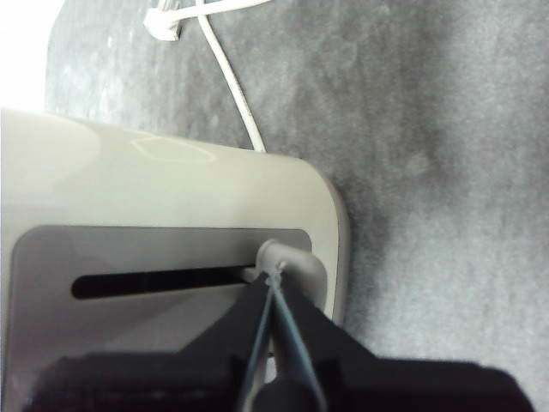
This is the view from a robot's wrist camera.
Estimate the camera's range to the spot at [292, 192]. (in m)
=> Approximately 0.165 m.
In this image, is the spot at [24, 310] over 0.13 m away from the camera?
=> No.
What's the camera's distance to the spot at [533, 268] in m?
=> Approximately 0.141 m.
